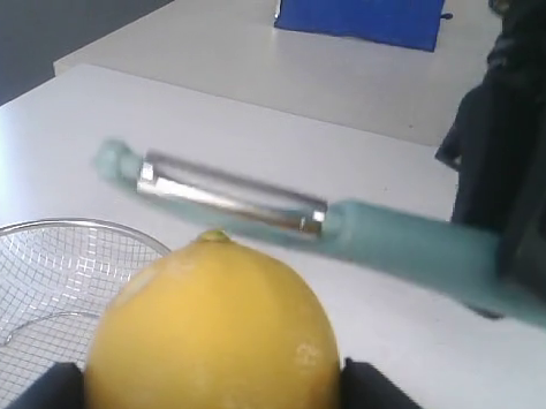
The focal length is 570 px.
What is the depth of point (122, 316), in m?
0.11
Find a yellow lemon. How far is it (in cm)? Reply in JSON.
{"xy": [212, 393], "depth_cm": 9.7}
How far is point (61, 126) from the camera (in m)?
0.69
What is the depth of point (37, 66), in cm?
122.7
